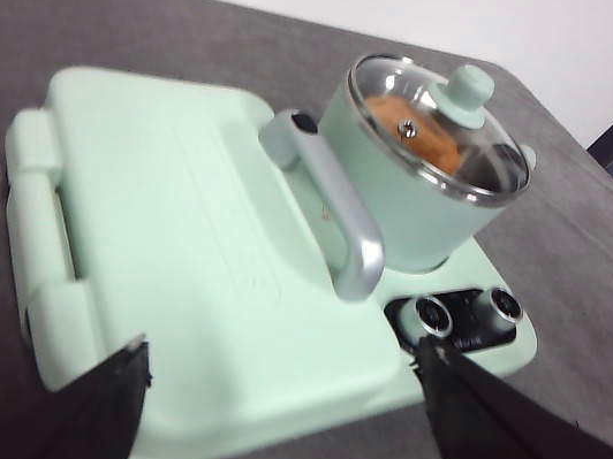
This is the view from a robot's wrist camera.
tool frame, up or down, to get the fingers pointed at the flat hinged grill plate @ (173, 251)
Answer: Move the gripper down.
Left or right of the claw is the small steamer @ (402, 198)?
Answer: The answer is right.
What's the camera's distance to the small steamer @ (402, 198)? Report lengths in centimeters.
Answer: Its depth is about 35.2cm.
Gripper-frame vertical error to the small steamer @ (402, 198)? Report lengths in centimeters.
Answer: Move the gripper 3.3cm down.
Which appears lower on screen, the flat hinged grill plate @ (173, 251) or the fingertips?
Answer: In the camera image, the fingertips appear lower than the flat hinged grill plate @ (173, 251).
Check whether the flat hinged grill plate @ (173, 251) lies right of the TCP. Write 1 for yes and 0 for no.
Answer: 0
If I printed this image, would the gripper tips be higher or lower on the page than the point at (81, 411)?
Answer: The gripper tips are higher in the image.
